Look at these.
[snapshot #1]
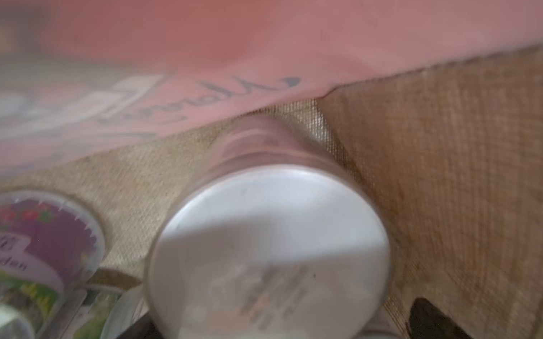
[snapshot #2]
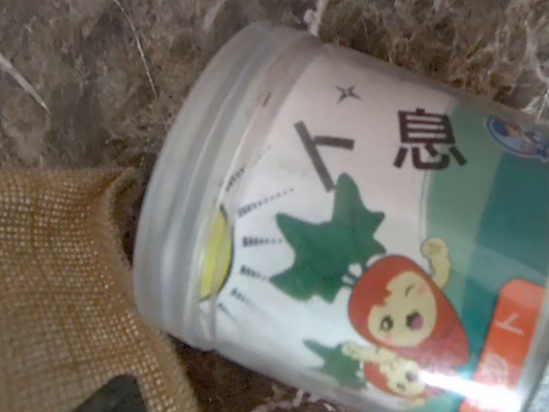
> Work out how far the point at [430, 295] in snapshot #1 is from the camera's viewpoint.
12.0 cm
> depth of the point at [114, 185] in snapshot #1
19.1 cm
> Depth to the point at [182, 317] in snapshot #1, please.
7.6 cm
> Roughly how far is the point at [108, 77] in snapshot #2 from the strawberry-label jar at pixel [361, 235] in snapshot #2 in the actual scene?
14.2 cm
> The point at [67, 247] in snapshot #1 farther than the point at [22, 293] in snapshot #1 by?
3.1 cm
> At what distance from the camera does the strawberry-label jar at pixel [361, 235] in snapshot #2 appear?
9.8 cm
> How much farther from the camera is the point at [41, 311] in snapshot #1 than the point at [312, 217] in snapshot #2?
4.9 cm
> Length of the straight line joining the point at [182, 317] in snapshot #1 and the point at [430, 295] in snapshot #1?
12.2 cm
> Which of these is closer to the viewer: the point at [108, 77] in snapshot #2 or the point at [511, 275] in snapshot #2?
The point at [511, 275] in snapshot #2
